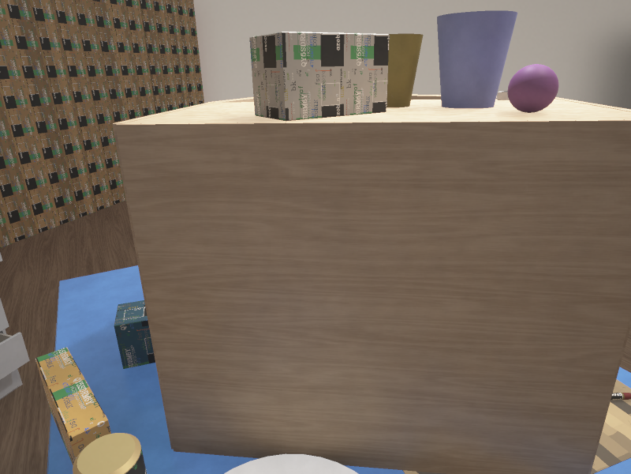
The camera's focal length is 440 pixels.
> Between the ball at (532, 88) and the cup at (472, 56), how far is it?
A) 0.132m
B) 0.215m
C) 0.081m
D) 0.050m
C
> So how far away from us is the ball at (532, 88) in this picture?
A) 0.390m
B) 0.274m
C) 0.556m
A
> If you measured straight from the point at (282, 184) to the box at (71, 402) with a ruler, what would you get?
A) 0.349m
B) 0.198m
A
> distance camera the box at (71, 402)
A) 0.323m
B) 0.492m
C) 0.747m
B
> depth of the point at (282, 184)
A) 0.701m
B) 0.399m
B
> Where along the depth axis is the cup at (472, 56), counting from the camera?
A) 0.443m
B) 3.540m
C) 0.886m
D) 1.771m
A
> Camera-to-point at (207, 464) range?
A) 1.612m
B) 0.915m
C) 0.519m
C
